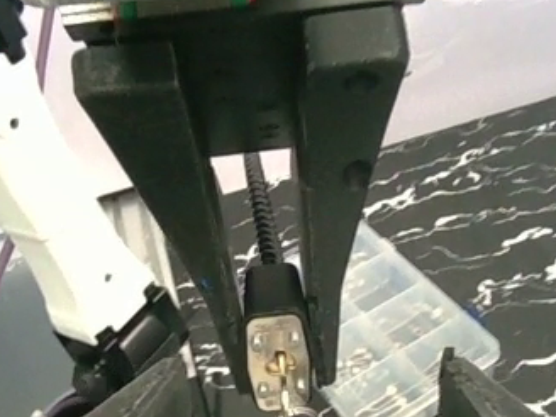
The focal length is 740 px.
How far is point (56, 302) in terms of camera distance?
1.650 ft

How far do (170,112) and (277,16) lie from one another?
3.0cm

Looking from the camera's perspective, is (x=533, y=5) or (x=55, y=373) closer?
(x=55, y=373)

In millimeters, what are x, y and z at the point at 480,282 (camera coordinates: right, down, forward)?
(192, 70, 683)

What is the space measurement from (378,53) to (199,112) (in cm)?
5.4

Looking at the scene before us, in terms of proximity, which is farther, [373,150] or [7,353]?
[7,353]

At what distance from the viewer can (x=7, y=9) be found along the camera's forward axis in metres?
0.412

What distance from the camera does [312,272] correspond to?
20.3 centimetres

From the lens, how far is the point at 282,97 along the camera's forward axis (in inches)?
7.48

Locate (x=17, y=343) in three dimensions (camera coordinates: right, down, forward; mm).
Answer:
(-253, 132, 721)

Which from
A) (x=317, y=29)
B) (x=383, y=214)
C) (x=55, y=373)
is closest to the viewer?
(x=317, y=29)

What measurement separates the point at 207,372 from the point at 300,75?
52.0cm

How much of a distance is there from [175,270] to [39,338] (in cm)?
14.7

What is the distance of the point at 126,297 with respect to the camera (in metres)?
0.510

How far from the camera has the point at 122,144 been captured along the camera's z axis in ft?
0.549

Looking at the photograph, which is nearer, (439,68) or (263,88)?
(263,88)

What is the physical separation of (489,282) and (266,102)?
1.768 ft

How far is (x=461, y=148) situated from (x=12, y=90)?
0.548 m

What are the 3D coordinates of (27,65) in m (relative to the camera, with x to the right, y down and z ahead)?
(-0.143, -0.081, 0.440)

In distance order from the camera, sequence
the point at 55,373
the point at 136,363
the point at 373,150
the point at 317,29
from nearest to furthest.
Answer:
the point at 317,29 < the point at 373,150 < the point at 136,363 < the point at 55,373

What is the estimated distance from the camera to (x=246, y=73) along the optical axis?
17.6 cm

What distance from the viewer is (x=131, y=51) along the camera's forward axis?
0.510ft

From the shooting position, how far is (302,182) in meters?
0.188
